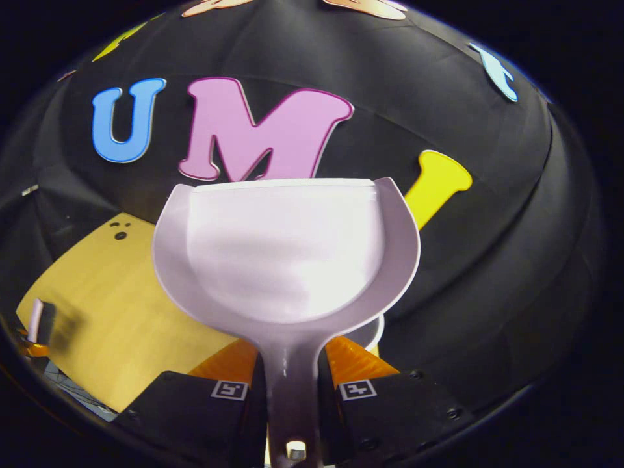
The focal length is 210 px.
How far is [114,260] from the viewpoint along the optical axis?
0.410 m

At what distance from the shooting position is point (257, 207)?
0.174 meters

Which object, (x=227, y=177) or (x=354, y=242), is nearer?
(x=354, y=242)

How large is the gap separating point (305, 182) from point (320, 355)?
0.155m

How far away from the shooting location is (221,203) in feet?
0.572

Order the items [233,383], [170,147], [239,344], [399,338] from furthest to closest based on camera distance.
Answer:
[399,338] → [170,147] → [239,344] → [233,383]

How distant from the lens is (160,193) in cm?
50.4

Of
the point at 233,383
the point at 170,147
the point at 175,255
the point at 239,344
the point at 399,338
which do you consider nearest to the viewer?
the point at 233,383

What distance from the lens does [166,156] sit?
0.421 m

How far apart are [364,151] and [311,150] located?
117 millimetres

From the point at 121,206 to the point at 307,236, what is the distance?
0.828m

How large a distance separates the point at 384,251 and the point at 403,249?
0.067 ft

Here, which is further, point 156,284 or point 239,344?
point 156,284

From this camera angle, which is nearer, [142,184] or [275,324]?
[275,324]

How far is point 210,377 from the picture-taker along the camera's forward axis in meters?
0.065

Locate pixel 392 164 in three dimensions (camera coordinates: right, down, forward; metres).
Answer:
(0.185, -0.176, 0.422)

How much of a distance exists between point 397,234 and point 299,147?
0.344 m

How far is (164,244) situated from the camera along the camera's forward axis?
0.123m

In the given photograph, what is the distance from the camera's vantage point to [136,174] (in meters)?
0.452

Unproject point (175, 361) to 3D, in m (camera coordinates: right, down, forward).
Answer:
(-0.261, 0.285, 0.268)

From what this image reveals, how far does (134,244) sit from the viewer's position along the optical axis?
19.56 inches

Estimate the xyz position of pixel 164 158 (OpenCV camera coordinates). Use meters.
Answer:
(-0.393, -0.240, 0.425)

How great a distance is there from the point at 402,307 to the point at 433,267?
22.3 centimetres
